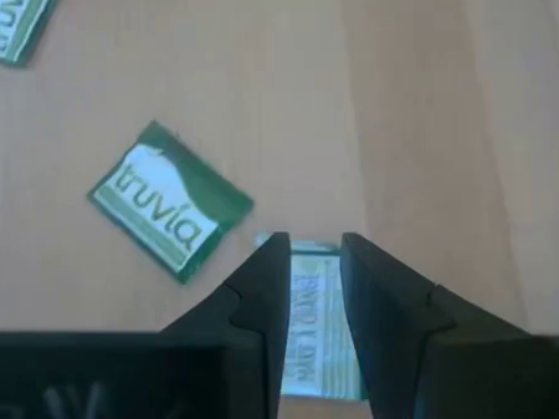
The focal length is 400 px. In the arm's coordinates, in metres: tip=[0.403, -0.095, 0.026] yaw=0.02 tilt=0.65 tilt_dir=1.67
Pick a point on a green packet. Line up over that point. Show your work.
Green packet: pixel (172, 202)
Where the gripper would land: (310, 273)
Gap right in the image ~ -0.050 m
Gap up in the image ~ 0.026 m
Image right, in the arm's axes = (cos(yaw), sin(yaw)) = (cos(0.02), sin(0.02)) = (1.000, 0.020)
Image up, in the arm's axes = (-sin(yaw), cos(yaw)) = (-0.020, 1.000)
Move = gap right * image right + gap up * image up = -0.050 * (1.000, 0.020) + 0.026 * (-0.020, 1.000) = (-0.051, 0.025) m
Target = tip + move = (0.403, -0.095) + (-0.051, 0.025) = (0.352, -0.070) m
Distance to move = sqrt((-0.051)**2 + 0.025**2) = 0.057 m
Lined up to begin with (within 0.02 m)? 0.057 >= 0.02, so no
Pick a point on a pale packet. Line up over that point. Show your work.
Pale packet: pixel (313, 307)
Where the gripper would land: (310, 273)
Gap right in the image ~ 0.001 m
Gap up in the image ~ -0.011 m
Image right, in the arm's axes = (cos(yaw), sin(yaw)) = (cos(0.02), sin(0.02)) = (1.000, 0.020)
Image up, in the arm's axes = (-sin(yaw), cos(yaw)) = (-0.020, 1.000)
Move = gap right * image right + gap up * image up = 0.001 * (1.000, 0.020) + (-0.011) * (-0.020, 1.000) = (0.001, -0.011) m
Target = tip + move = (0.403, -0.095) + (0.001, -0.011) = (0.404, -0.106) m
Distance to move = sqrt(0.001**2 + (-0.011)**2) = 0.011 m
Lined up to begin with (within 0.02 m)? 0.011 < 0.02, so yes
